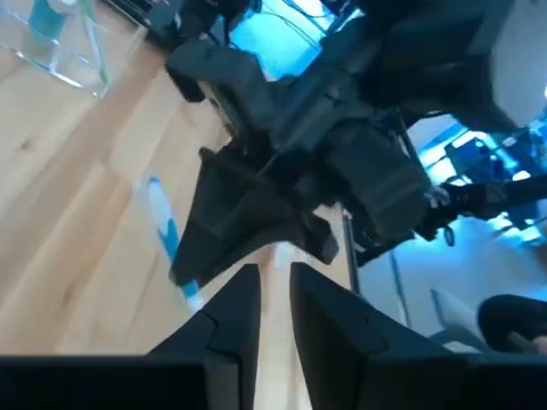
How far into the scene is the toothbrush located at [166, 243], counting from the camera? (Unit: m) Estimated at 0.355 meters.
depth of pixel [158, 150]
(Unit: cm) The depth is 42.3 centimeters.
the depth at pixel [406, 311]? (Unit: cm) I'd estimate 234.6 centimeters.
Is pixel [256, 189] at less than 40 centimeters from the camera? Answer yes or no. Yes.
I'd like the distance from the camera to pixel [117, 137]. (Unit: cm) Around 39.2 centimeters.
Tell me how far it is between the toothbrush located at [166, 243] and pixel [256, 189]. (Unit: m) It comes to 0.187 meters.
